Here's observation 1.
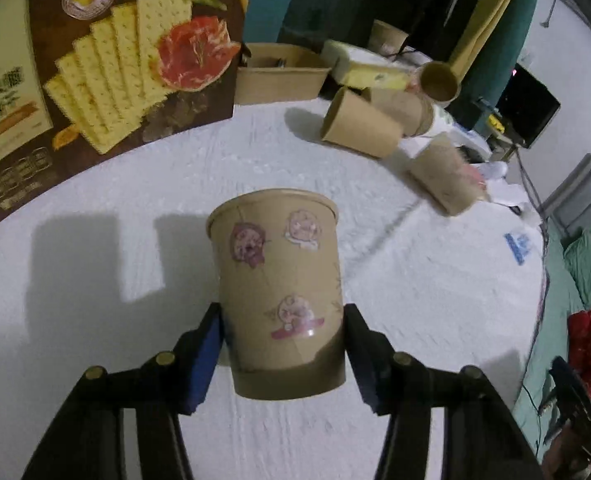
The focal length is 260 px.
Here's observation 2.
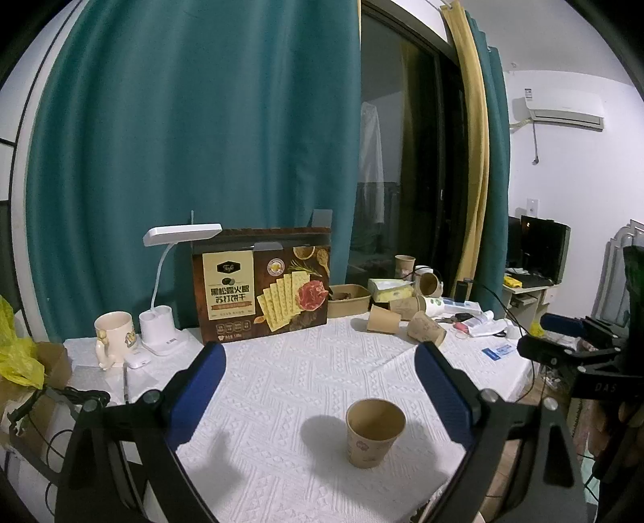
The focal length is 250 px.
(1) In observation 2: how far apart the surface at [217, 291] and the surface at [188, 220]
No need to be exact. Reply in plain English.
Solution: The straight-line distance between the surface at [217, 291] and the surface at [188, 220] is 193 millimeters.
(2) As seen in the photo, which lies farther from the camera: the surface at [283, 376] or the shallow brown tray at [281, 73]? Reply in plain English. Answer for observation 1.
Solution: Seen from the camera, of the surface at [283, 376] and the shallow brown tray at [281, 73] the further one is the shallow brown tray at [281, 73].
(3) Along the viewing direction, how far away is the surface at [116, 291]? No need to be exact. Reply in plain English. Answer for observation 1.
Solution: The distance from the camera to the surface at [116, 291] is 143 millimeters.
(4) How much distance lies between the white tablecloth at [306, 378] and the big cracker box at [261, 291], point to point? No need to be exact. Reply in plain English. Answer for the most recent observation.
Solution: The vector from the white tablecloth at [306, 378] to the big cracker box at [261, 291] has a length of 221 millimeters.
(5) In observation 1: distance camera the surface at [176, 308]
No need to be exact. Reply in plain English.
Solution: The estimated depth of the surface at [176, 308] from the camera is 151 millimeters.
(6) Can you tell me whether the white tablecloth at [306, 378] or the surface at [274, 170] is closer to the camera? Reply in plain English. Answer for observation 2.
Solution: Checking the white tablecloth at [306, 378] against the surface at [274, 170], the one with less depth is the white tablecloth at [306, 378].
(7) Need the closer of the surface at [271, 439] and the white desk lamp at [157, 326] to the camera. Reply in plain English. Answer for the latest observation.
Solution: Of the surface at [271, 439] and the white desk lamp at [157, 326], nearest the camera position is the surface at [271, 439].
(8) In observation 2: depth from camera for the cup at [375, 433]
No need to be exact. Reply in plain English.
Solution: The camera is separated from the cup at [375, 433] by 286 millimeters.
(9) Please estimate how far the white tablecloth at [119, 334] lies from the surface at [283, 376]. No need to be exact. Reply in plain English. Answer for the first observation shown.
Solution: The straight-line distance between the white tablecloth at [119, 334] and the surface at [283, 376] is 120 millimeters.
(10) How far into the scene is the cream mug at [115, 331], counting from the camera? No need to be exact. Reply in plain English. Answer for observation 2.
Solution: The cream mug at [115, 331] appears at a camera distance of 368 millimeters.
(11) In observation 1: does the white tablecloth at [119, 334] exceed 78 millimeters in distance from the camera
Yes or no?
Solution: yes
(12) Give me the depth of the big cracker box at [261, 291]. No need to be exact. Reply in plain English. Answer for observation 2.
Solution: The estimated depth of the big cracker box at [261, 291] from the camera is 550 millimeters.
